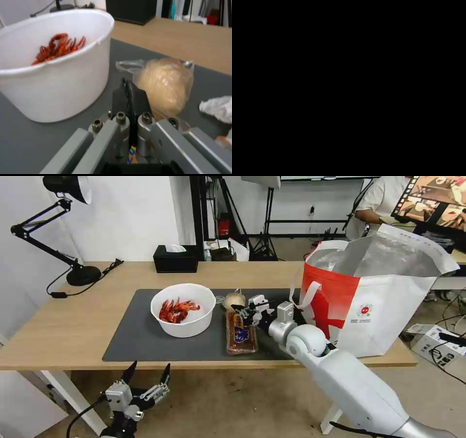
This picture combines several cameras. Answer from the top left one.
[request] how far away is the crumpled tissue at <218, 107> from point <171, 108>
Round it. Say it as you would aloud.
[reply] Seven centimetres.
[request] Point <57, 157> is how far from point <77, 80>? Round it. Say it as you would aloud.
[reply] Twelve centimetres.
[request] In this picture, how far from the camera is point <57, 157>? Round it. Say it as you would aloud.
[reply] Six centimetres.
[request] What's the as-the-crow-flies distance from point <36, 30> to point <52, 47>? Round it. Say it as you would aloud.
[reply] Four centimetres.
